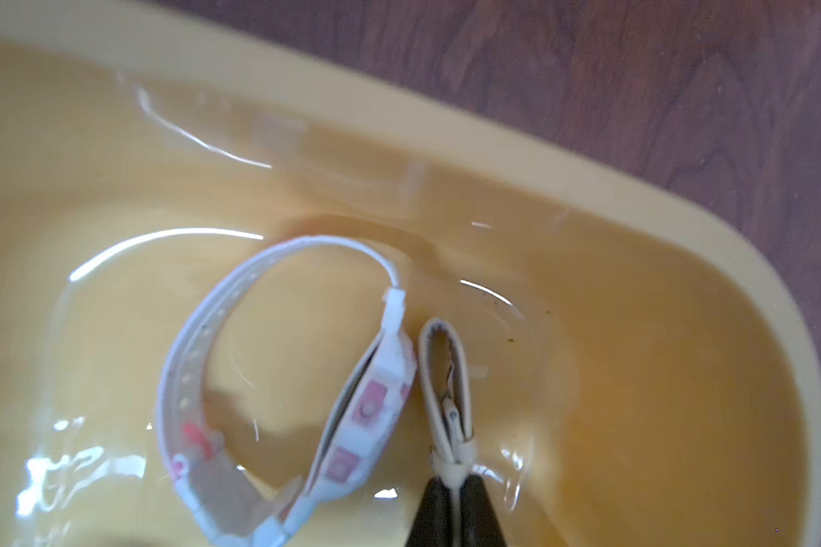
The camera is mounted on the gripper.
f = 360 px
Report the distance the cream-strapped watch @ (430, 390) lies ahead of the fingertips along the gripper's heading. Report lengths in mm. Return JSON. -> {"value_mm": 17}
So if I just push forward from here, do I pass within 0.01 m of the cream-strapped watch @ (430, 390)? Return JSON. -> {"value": false}
